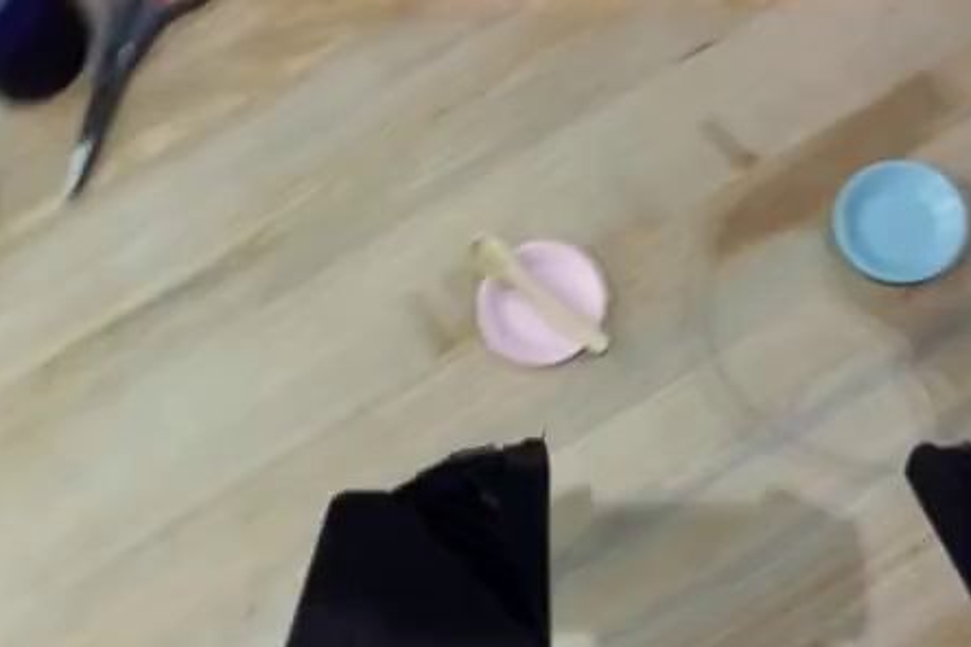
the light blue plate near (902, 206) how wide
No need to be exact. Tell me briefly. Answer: 81 millimetres wide.
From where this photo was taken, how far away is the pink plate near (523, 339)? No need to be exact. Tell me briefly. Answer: 497 millimetres from the camera.
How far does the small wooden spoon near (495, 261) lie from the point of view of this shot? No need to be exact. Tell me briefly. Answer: Roughly 508 millimetres from the viewpoint.
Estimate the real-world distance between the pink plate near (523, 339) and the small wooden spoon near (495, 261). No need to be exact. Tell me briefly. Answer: About 55 millimetres apart.
